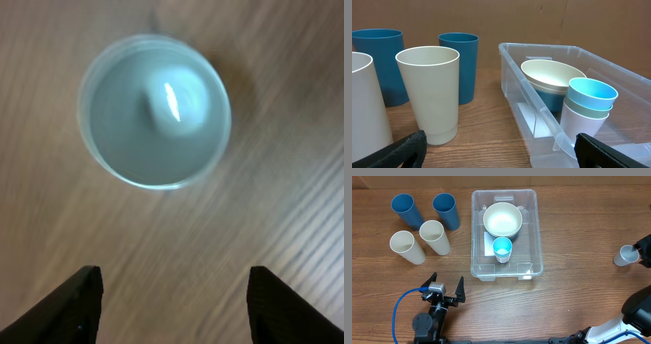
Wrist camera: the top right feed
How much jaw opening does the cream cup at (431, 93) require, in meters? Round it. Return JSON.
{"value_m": 0.08}
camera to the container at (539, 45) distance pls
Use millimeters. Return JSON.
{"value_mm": 474}
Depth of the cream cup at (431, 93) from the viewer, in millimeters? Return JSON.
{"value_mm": 219}
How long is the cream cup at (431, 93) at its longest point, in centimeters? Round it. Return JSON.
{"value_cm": 18}
